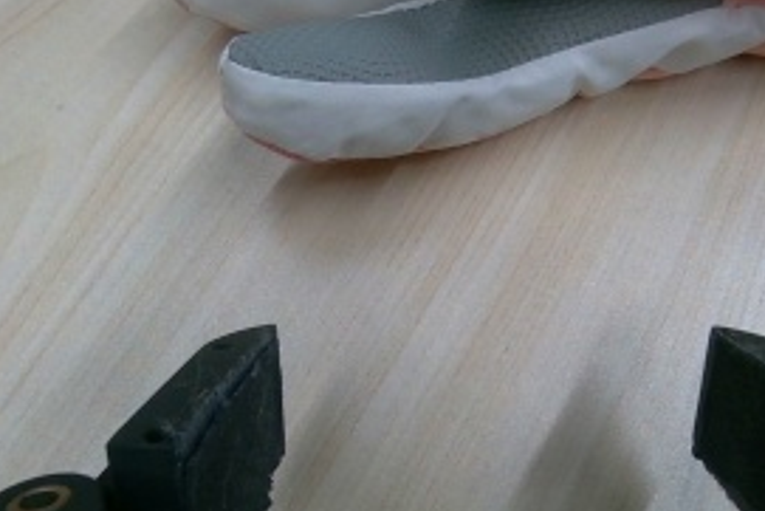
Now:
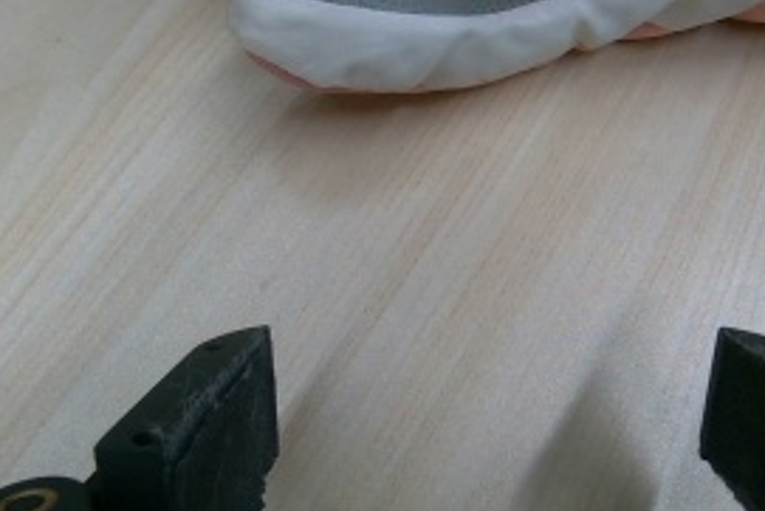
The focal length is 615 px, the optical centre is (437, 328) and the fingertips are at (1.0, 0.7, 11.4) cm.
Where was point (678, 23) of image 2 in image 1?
[679, 67]
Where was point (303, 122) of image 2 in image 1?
[303, 182]
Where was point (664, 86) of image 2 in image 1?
[667, 125]
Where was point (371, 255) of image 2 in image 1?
[373, 316]
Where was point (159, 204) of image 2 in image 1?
[162, 272]
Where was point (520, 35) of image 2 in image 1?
[518, 94]
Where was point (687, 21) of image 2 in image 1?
[688, 64]
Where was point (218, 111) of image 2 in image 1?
[218, 174]
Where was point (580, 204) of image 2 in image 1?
[583, 254]
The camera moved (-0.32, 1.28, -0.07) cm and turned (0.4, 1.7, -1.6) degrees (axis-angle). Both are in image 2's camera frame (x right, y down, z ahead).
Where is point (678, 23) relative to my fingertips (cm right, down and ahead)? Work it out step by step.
Same point in image 1: (679, 67)
Lens distortion: small
Corrected for the turn = (679, 67) rotated by (-0.4, -1.7, 1.6) degrees = (665, 81)
Parallax in y = 81 - 23 = 58 px
Pixels from centre = 81 - 328 = -247 px
Depth = (focal length · move down - pixels from centre · move ahead) / parallax = (615 · 1.28 - (-247) · (-0.07)) / 58 = (787.2 - 17.29) / 58 = 769.91 / 58 = 13.3 cm
Right of the camera = (x - centre x) · depth / focal length = (678 - 437) · 13.3 / 615 = 5.2 cm
Down from the camera = (y - centre y) · depth / focal length = (23 - 328) · 13.3 / 615 = -6.6 cm
Offset = (right, down, depth) - fingertips = (5.2, -6.6, 13.3) - (1.0, 0.7, 11.4) = (4.2, -7.3, 1.9) cm
Between the fingers? no
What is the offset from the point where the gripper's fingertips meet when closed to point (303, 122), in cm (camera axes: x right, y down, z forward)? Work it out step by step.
Same point in image 1: (303, 182)
Lens distortion: small
Corrected for the turn = (303, 182) rotated by (-0.4, -1.7, 1.6) degrees = (288, 182)
Parallax in y = 182 - 122 = 60 px
Pixels from centre = 182 - 328 = -146 px
Depth = (focal length · move down - pixels from centre · move ahead) / parallax = (615 · 1.28 - (-146) · (-0.07)) / 60 = (787.2 - 10.22) / 60 = 776.98 / 60 = 12.9 cm
Right of the camera = (x - centre x) · depth / focal length = (303 - 437) · 12.9 / 615 = -2.8 cm
Down from the camera = (y - centre y) · depth / focal length = (122 - 328) · 12.9 / 615 = -4.3 cm
Offset = (right, down, depth) - fingertips = (-2.8, -4.3, 12.9) - (1.0, 0.7, 11.4) = (-3.8, -5.0, 1.5) cm
Between the fingers? no
